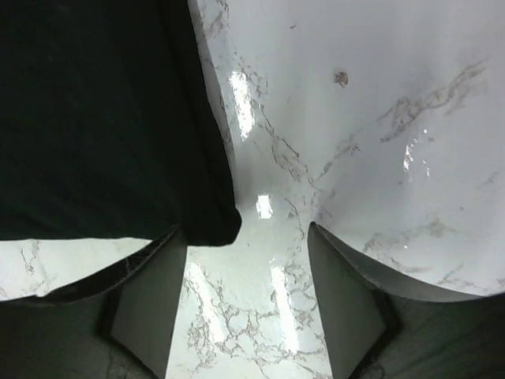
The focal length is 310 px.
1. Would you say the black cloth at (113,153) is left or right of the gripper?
left
